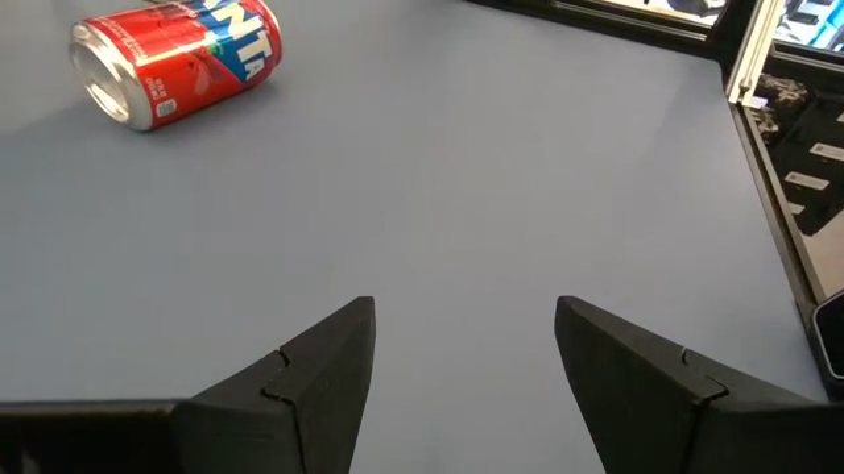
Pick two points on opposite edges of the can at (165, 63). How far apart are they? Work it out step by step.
Actual size ≈ 13.6 cm
Edges: (83, 82), (279, 39)
Size in the image = √((279 − 83)² + (82 − 39)²) = 201 px
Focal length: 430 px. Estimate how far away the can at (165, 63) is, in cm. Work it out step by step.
Distance = focal length × actual size / size in the image = 430 × 13.6 / 201 = 29.1 cm
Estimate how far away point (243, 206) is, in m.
0.259
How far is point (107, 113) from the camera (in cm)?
29.2
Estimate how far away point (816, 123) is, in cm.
54.4
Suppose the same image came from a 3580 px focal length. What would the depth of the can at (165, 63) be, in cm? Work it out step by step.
Distance = focal length × actual size / size in the image = 3580 × 13.6 / 201 = 242.2 cm
